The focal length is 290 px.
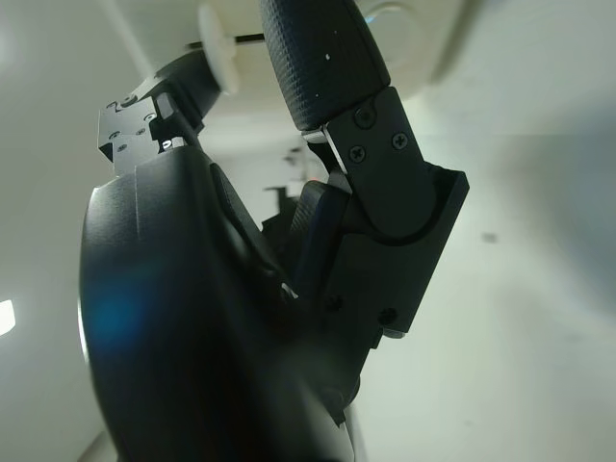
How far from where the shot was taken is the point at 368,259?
0.076 meters

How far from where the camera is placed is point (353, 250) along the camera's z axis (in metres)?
0.075

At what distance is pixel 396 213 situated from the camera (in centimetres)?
7.4
